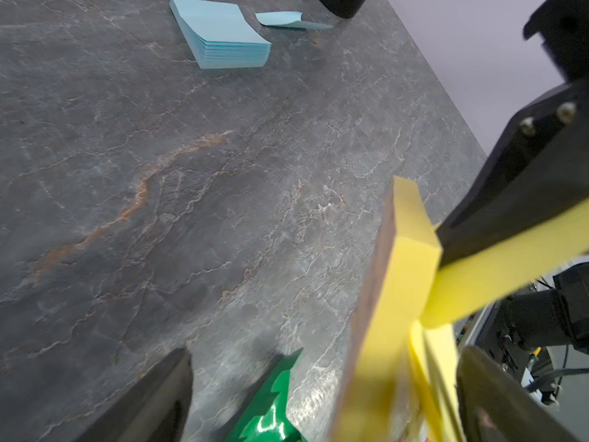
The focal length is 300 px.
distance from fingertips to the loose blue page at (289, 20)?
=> That's about 40.8 cm.
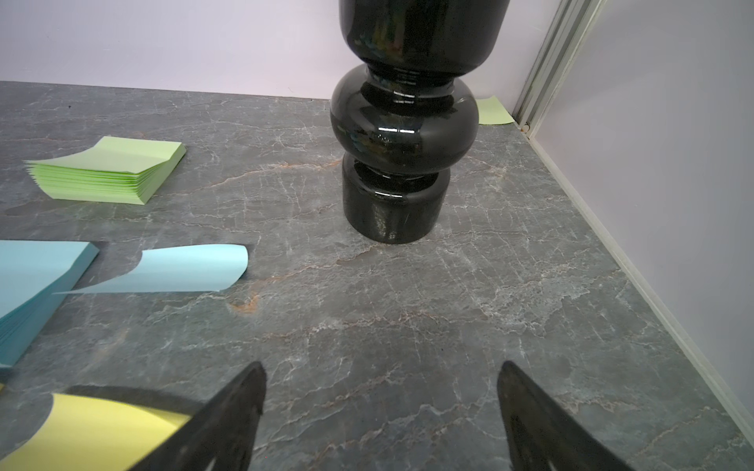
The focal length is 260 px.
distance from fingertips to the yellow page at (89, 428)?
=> That's about 15.8 cm.
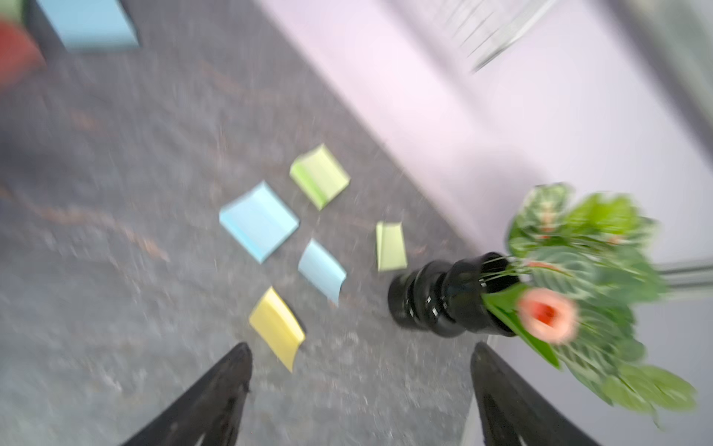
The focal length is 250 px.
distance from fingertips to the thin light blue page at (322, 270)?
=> That's about 30.1 cm.
